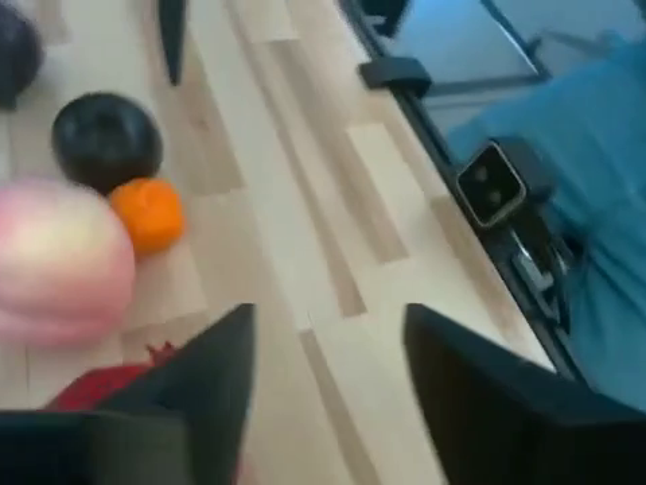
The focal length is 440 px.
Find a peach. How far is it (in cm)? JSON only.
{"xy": [39, 267], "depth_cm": 17.1}
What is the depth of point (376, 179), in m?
0.30
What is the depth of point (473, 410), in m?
0.07
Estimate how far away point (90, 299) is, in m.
0.19
